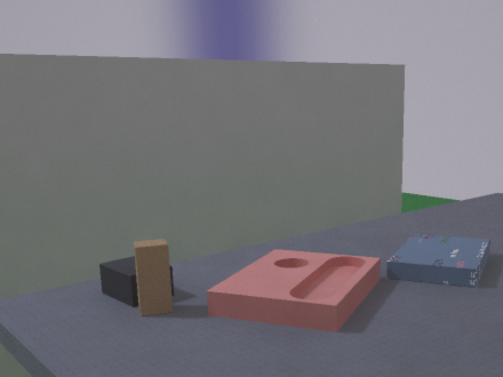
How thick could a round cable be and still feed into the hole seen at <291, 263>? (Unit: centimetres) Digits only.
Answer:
4
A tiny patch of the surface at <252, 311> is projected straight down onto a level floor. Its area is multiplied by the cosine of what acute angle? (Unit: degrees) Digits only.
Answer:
90
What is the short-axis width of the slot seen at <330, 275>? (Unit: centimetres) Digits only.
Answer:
5
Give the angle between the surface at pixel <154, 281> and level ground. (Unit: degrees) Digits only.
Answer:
90
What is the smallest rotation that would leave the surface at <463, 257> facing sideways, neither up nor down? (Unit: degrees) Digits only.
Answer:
90
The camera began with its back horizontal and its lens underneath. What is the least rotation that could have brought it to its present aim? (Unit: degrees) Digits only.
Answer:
81
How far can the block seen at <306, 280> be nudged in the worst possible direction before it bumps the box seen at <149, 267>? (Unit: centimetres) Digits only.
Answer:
4
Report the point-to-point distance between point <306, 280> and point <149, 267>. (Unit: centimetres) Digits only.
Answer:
17
